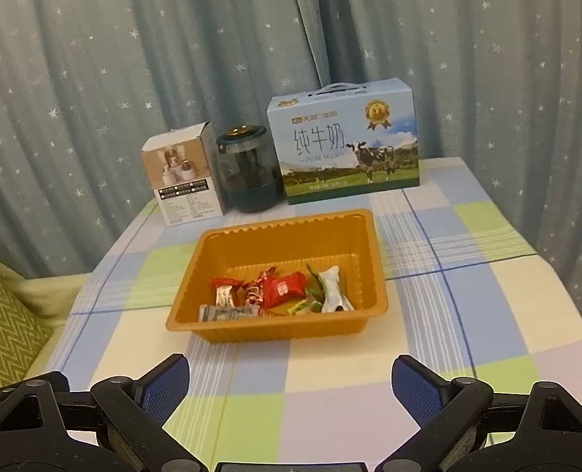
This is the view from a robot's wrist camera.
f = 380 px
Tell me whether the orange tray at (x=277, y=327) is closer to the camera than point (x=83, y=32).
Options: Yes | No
Yes
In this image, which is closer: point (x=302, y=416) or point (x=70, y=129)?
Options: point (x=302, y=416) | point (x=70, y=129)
point (x=302, y=416)
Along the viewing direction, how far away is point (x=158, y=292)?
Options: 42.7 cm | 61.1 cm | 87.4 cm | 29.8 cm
61.1 cm
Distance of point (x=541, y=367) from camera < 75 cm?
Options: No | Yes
Yes
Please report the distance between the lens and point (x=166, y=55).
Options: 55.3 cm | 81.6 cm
81.6 cm
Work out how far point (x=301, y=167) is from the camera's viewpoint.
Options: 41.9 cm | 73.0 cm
73.0 cm
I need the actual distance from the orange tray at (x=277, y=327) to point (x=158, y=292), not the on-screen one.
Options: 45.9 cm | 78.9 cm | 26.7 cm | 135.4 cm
26.7 cm
